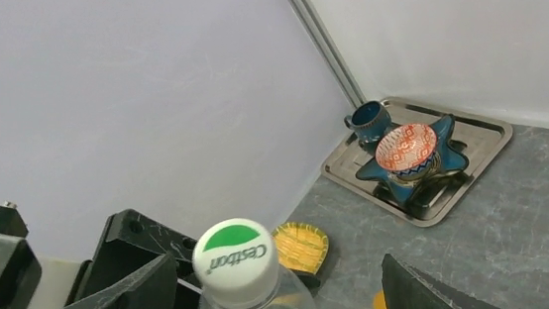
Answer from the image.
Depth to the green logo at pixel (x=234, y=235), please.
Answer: Roughly 0.151 m
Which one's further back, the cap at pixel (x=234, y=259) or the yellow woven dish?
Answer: The yellow woven dish
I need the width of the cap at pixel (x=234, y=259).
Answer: Roughly 0.031 m
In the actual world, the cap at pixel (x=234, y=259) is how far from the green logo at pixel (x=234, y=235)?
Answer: Roughly 0.010 m
